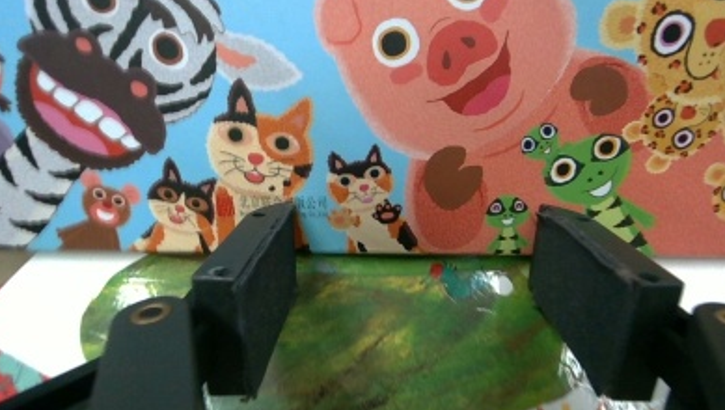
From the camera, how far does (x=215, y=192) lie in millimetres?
87

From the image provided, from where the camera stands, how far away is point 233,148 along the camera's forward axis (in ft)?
0.275

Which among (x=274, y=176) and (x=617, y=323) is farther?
(x=274, y=176)

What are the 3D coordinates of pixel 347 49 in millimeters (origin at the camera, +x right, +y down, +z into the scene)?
(-3, -30, 77)

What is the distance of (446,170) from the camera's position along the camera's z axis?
84mm

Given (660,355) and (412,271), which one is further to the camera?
(412,271)

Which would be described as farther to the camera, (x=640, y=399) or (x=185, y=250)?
(x=185, y=250)

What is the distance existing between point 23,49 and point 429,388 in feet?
0.358

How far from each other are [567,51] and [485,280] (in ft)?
0.189

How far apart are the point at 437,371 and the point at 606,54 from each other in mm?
76

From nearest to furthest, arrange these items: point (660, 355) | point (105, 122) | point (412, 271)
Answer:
point (660, 355)
point (105, 122)
point (412, 271)

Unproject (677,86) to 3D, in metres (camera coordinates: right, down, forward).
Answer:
(0.062, -0.023, 0.077)

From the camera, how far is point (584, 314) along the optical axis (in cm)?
7.1

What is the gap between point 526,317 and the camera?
0.100 m

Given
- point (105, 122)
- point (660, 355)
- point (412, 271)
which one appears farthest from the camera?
point (412, 271)

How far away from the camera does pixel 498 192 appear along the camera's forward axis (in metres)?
0.085

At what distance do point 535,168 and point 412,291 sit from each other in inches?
1.70

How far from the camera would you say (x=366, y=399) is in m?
0.091

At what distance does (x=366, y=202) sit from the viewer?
0.086 m

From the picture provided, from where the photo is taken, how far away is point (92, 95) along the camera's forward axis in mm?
82

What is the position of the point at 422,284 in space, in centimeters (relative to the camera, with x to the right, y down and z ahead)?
(1.6, 2.1, 10.5)

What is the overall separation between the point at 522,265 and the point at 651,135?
0.140 feet

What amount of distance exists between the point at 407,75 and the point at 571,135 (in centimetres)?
3.5
